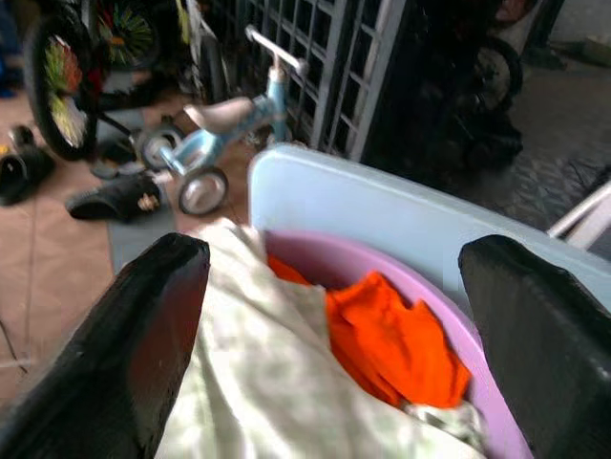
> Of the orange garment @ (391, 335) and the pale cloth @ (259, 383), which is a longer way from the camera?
orange garment
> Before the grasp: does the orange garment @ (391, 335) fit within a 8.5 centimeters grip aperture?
No
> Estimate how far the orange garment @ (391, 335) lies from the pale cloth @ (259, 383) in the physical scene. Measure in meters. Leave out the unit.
0.125
